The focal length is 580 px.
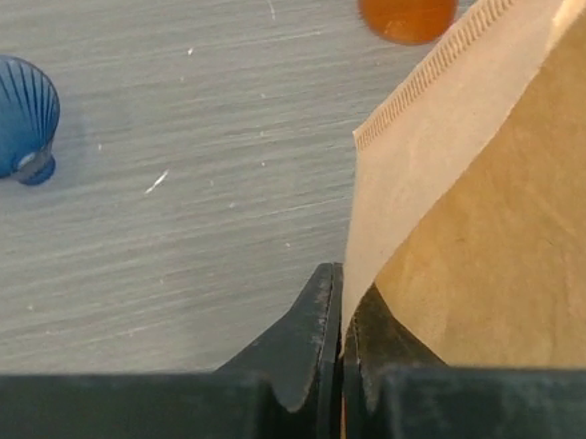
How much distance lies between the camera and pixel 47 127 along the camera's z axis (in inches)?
16.18

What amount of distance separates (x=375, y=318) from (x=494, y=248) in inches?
1.81

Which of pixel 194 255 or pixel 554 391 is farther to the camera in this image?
pixel 194 255

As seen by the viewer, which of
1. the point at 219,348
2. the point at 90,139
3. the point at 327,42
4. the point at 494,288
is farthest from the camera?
the point at 327,42

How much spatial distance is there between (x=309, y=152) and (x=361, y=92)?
73 millimetres

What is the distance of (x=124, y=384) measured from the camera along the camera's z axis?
35 millimetres

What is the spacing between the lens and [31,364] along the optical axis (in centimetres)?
41.6

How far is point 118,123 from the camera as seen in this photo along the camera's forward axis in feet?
1.577

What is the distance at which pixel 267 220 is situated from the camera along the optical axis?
1.480 feet

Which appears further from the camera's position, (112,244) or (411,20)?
(411,20)

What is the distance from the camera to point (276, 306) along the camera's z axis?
1.406 ft

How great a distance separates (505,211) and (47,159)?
0.385 metres

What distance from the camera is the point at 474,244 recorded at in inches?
5.26

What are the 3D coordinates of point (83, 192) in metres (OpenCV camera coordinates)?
(-0.160, -0.021, 0.460)

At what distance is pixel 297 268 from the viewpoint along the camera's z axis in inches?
17.25

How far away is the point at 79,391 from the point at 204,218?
1.381ft

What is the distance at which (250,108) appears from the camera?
1.592 ft

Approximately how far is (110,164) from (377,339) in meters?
0.411

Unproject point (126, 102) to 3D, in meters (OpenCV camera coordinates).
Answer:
(-0.136, -0.097, 0.488)

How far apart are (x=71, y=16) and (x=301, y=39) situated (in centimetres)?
20.0

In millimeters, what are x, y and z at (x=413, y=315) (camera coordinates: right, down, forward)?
(30, 24, 140)

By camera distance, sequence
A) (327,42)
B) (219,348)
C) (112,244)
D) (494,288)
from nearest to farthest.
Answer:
(494,288) < (219,348) < (112,244) < (327,42)

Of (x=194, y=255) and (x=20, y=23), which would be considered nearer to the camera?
(x=194, y=255)
